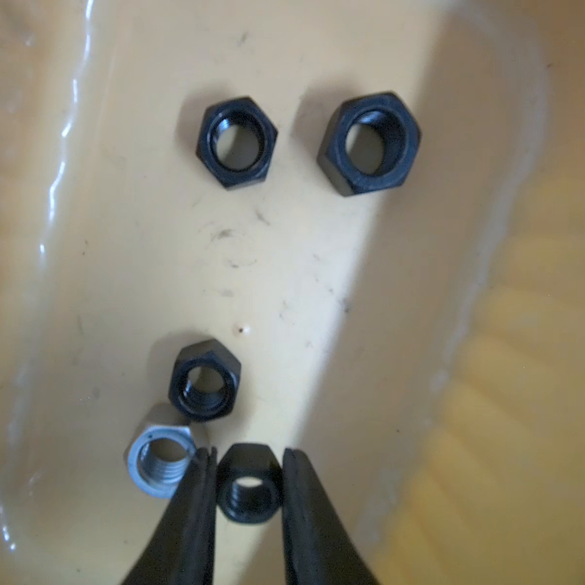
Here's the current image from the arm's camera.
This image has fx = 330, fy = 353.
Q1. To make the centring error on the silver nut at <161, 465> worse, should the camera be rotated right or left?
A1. right

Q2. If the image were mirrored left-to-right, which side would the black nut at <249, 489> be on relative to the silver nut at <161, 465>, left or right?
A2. left

